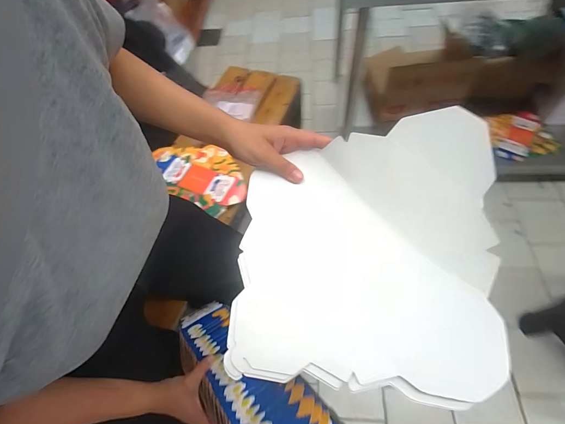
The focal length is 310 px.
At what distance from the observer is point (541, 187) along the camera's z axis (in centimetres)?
134.0

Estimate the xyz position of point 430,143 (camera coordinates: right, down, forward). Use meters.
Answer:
(0.131, -0.061, 0.279)

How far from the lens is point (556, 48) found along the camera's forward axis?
3.855 ft

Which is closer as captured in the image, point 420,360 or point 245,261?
point 420,360

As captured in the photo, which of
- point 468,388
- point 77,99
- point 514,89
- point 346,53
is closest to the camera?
point 77,99

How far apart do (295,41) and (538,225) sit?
1730mm

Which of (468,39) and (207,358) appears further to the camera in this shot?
(468,39)

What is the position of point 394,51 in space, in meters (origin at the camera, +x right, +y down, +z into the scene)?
(0.530, -0.762, 1.485)

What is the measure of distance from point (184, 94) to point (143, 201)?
16.5 centimetres

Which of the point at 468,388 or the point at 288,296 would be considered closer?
the point at 468,388

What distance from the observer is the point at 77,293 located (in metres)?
0.25

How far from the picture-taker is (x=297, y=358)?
1.020ft

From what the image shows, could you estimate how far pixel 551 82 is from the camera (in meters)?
1.20

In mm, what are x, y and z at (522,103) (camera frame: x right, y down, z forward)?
(971, -439, 1273)

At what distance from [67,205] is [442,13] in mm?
2196

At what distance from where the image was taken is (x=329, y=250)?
341 millimetres

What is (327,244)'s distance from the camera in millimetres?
343

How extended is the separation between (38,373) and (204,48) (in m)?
2.27

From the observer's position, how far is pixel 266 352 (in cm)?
32.1

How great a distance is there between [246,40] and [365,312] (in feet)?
7.47

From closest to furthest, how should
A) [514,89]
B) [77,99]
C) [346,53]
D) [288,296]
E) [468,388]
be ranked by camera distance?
[77,99]
[468,388]
[288,296]
[514,89]
[346,53]

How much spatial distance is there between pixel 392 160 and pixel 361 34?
6.865ft

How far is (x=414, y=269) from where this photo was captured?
301 mm
